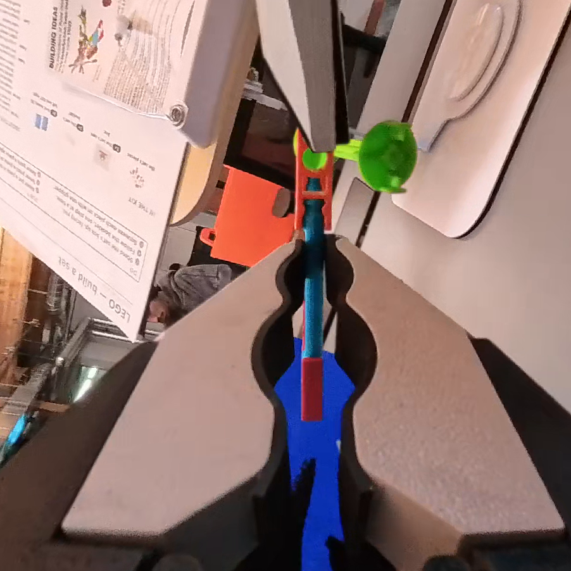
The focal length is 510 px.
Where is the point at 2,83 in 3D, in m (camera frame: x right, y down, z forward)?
(-0.227, -0.162, 0.436)

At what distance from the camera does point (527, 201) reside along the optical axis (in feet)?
0.821

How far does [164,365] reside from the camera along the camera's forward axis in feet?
0.296

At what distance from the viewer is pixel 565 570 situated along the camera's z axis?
0.185 feet

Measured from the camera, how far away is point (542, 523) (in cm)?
6.2

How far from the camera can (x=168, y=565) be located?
5.9cm

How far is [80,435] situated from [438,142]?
0.346 metres

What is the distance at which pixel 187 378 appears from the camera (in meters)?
0.087

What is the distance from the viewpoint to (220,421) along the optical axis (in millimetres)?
79

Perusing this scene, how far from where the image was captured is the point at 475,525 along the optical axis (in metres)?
0.062

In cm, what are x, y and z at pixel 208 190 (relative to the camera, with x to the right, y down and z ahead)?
(-4.4, -5.5, 31.3)

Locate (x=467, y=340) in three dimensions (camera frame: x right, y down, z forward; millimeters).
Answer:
(34, 11, 93)

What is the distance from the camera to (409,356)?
0.090m
